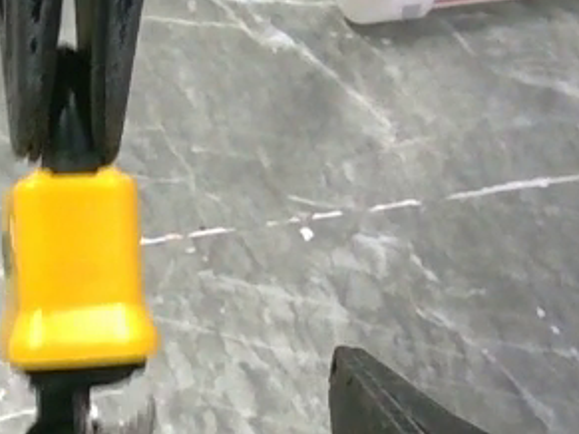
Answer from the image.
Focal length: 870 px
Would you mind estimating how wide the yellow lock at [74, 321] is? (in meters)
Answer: 0.024
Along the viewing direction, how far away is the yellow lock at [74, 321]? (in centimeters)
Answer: 15.3
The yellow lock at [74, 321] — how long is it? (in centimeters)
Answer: 3.4
